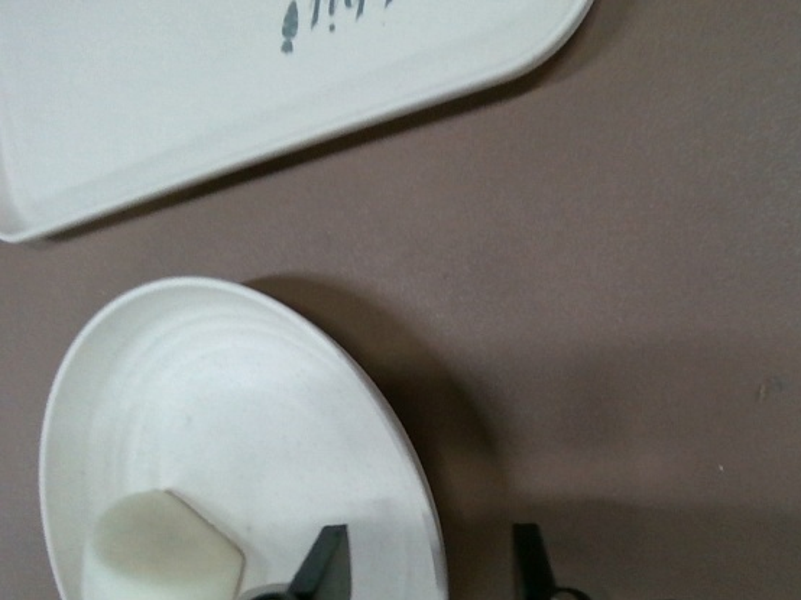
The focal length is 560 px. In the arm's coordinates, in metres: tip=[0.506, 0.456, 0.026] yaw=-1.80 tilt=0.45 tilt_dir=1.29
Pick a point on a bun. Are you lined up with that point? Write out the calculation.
Bun: at (152, 558)
Going straight down, the gripper lands at: (446, 538)
Offset right in the image ≈ -0.120 m
Offset up in the image ≈ -0.024 m
Image right, in the arm's axes = (cos(yaw), sin(yaw)) = (cos(-1.80), sin(-1.80)) = (-0.227, -0.974)
Image up, in the arm's axes = (-sin(yaw), cos(yaw)) = (0.974, -0.227)
Move = offset right × image right + offset up × image up = -0.120 × (-0.227, -0.974) + (-0.024) × (0.974, -0.227) = (0.004, 0.122) m
Target = tip + move = (0.506, 0.456) + (0.004, 0.122) = (0.510, 0.578) m
Distance to move = √(0.004² + 0.122²) = 0.122 m
Lined up (within 0.02 m)? 0.122 ≥ 0.02, so no
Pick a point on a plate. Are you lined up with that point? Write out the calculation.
Plate: at (217, 421)
Going straight down, the gripper lands at: (446, 538)
Offset right in the image ≈ -0.110 m
Offset up in the image ≈ 0.026 m
Image right, in the arm's axes = (cos(yaw), sin(yaw)) = (cos(-1.80), sin(-1.80)) = (-0.227, -0.974)
Image up, in the arm's axes = (-sin(yaw), cos(yaw)) = (0.974, -0.227)
Move = offset right × image right + offset up × image up = -0.110 × (-0.227, -0.974) + 0.026 × (0.974, -0.227) = (0.050, 0.101) m
Target = tip + move = (0.506, 0.456) + (0.050, 0.101) = (0.556, 0.557) m
Distance to move = √(0.050² + 0.101²) = 0.113 m
Lined up (within 0.02 m)? 0.113 ≥ 0.02, so no
